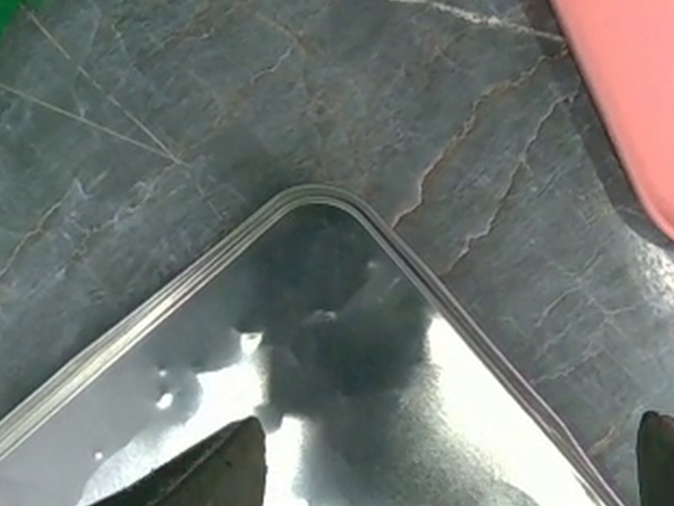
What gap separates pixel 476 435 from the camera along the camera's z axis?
0.254 metres

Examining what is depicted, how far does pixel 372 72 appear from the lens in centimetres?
25.1

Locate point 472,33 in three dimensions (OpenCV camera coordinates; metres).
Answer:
(0.040, -0.064, 0.249)

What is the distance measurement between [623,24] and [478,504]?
151 mm

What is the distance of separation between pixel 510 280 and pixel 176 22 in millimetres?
120

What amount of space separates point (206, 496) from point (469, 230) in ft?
0.502

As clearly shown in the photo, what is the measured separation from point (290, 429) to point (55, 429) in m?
0.068

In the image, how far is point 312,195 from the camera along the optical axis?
0.252 meters

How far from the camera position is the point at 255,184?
0.253m

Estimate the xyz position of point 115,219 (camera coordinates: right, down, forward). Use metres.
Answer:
(-0.062, -0.009, 0.255)

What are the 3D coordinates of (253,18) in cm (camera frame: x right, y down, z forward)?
(-2.2, -6.6, 25.1)

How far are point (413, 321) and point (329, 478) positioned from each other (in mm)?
54

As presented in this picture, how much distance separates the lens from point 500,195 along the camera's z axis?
0.825 ft

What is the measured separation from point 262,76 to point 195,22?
23mm

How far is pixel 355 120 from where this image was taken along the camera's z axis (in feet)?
0.825

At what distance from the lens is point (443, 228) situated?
9.94 inches

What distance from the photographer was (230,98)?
25.2 cm

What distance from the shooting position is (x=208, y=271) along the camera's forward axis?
25.3 centimetres
